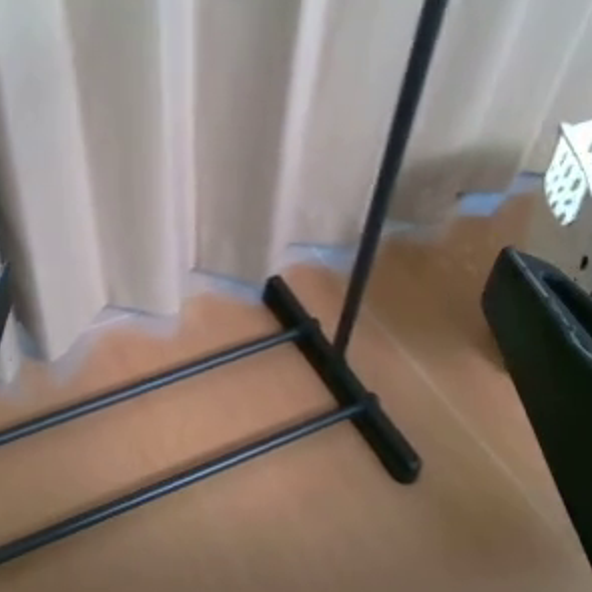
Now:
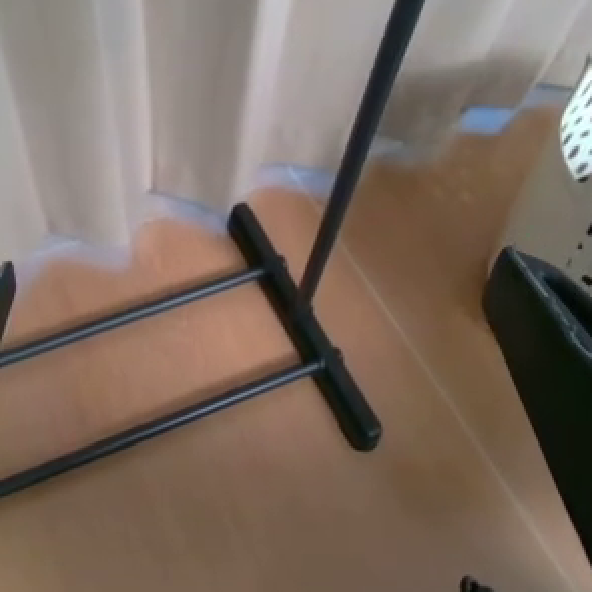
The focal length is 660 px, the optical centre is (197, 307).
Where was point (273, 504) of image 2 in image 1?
[326, 533]
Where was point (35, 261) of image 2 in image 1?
[96, 331]
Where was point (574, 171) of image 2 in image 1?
[559, 220]
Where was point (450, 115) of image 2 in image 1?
[449, 197]
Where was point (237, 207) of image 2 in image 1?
[272, 279]
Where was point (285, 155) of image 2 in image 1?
[310, 235]
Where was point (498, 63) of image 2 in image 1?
[486, 151]
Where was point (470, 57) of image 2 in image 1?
[461, 145]
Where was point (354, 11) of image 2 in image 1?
[362, 108]
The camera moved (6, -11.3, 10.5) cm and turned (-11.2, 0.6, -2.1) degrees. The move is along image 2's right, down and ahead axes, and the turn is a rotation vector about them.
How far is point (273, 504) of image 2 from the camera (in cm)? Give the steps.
Match in image 1: (326, 533)
Lens distortion: small
Without the rotation = (326, 533) rotated by (11.2, -0.6, 2.1) degrees = (307, 400)
Disparity in y = 400 − 504 = -104 px
Pixels from centre = 400 − 307 = 93 px
Depth = (focal length × move down − pixels from centre × move ahead) / disparity = (660 × (-11.3) − 93 × 10.5) / (-104) = (-7458 − 976.5) / (-104) = -8434.5 / (-104) = 81.1 cm
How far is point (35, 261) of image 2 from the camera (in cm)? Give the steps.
Match in image 1: (96, 331)
Lens distortion: small
Without the rotation = (96, 331) rotated by (11.2, -0.6, 2.1) degrees = (89, 197)
Disparity in y = 197 − 261 = -64 px
Pixels from centre = 197 − 307 = -110 px
Depth = (focal length × move down − pixels from centre × move ahead) / disparity = (660 × (-11.3) − (-110) × 10.5) / (-64) = (-7458 − (-1155)) / (-64) = -6303 / (-64) = 98.5 cm
